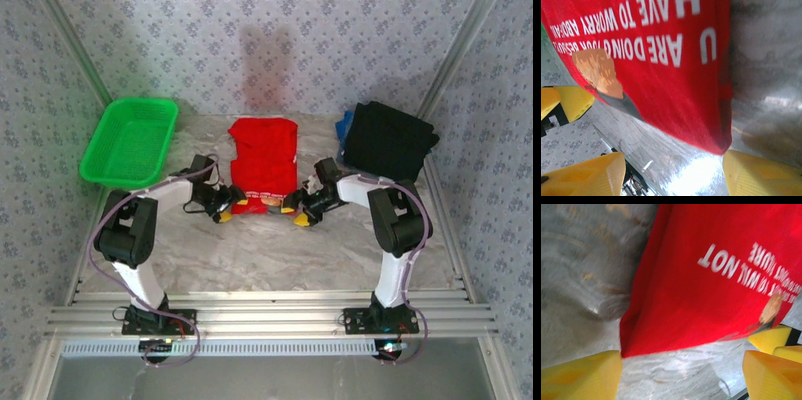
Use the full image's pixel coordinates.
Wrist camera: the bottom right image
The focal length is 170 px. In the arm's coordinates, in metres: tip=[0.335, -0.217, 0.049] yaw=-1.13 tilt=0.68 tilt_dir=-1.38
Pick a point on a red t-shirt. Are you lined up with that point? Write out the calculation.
Red t-shirt: at (726, 267)
Going straight down, the gripper lands at: (672, 350)
Error right in the image: about 0.029 m
Error up in the image: about 0.044 m
Image right, in the arm's axes = (cos(yaw), sin(yaw)) = (cos(-1.13), sin(-1.13)) = (0.427, -0.904)
Image up, in the arm's axes = (-sin(yaw), cos(yaw)) = (0.904, 0.427)
Move = error right * image right + error up * image up = 0.029 * (0.427, -0.904) + 0.044 * (0.904, 0.427) = (0.052, -0.007) m
Target = tip + move = (0.335, -0.217) + (0.052, -0.007) = (0.387, -0.224) m
Distance to move = sqrt(0.052^2 + (-0.007)^2) = 0.052 m
Lined up (within 0.02 m)? 0.052 >= 0.02, so no
